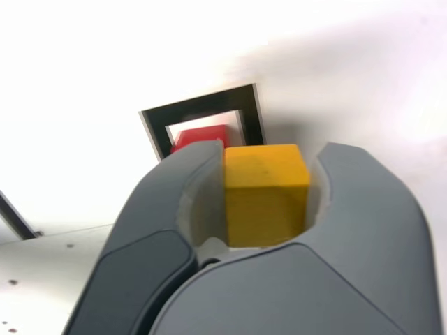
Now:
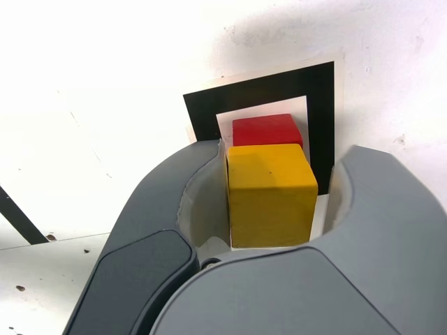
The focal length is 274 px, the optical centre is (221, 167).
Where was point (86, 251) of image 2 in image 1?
[69, 246]
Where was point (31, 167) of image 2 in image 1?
[22, 171]
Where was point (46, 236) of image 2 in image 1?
[35, 232]
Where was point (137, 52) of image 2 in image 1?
[103, 77]
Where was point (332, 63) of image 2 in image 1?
[255, 82]
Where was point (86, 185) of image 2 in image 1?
[68, 186]
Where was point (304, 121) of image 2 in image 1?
[241, 129]
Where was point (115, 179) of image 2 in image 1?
[91, 180]
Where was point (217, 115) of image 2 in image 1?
[170, 125]
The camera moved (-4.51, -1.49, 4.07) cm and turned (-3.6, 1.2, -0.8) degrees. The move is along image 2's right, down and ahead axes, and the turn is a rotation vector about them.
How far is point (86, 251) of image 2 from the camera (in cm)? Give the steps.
Same point in image 1: (69, 246)
Lens distortion: small
Corrected for the turn = (69, 246) rotated by (3.6, -1.2, 0.8) degrees = (63, 226)
Parallax in y = 226 - 251 = -25 px
Pixels from centre = 226 - 167 = 59 px
Depth = (focal length * move down - pixels from centre * move ahead) / parallax = (274 * (-1.49) - 59 * 4.07) / (-25) = (-408.26 - 240.13) / (-25) = -648.39 / (-25) = 25.9 cm
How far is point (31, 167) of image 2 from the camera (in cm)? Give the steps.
Same point in image 1: (22, 171)
Lens distortion: small
Corrected for the turn = (22, 171) rotated by (3.6, -1.2, 0.8) degrees = (13, 151)
Parallax in x = 13 - 31 = -18 px
Pixels from centre = 13 - 221 = -208 px
Depth = (focal length * move right - pixels from centre * move ahead) / parallax = (274 * (-4.51) - (-208) * 4.07) / (-18) = (-1235.74 - (-846.56)) / (-18) = -389.18 / (-18) = 21.6 cm
